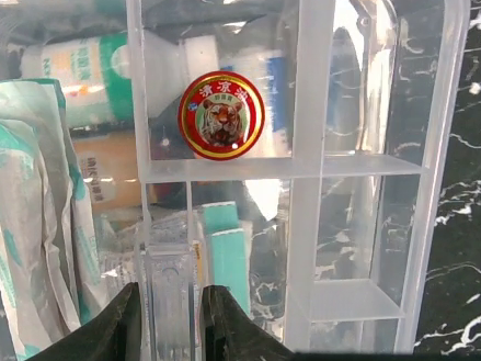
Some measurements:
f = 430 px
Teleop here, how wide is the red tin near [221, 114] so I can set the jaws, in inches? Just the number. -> 1.0
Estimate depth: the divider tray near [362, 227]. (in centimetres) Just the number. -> 28.7
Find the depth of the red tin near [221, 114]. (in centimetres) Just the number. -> 12.9
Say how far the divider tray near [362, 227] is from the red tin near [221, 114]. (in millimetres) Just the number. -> 191
